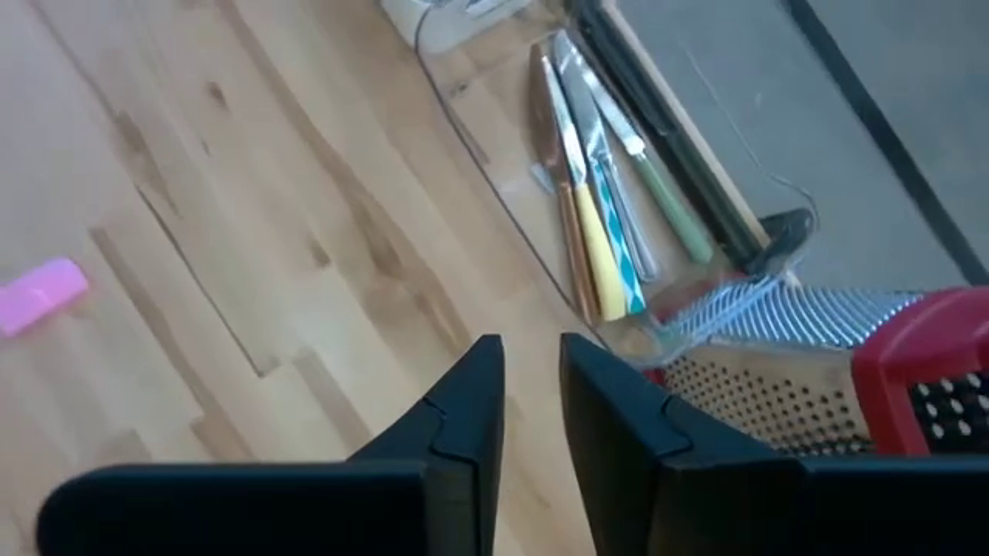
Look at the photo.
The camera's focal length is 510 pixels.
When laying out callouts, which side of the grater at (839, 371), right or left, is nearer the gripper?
left
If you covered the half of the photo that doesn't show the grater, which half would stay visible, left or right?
right
